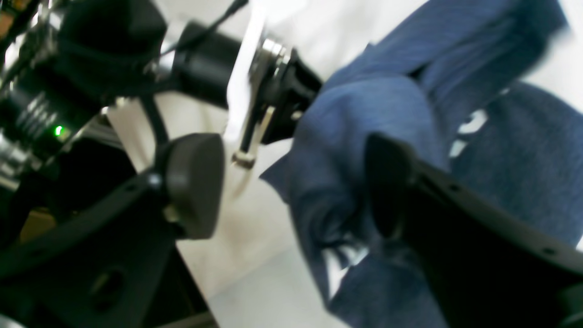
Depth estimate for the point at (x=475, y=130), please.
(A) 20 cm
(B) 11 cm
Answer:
A
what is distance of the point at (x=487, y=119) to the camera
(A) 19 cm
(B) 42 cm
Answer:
A
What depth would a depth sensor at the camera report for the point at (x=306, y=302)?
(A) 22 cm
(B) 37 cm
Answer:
A
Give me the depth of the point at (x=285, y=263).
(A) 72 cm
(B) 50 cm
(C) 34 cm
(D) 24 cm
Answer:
D
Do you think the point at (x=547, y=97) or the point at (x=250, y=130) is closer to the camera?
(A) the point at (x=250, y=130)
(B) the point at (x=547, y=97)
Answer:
A
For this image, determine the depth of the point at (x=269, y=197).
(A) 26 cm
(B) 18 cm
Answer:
A
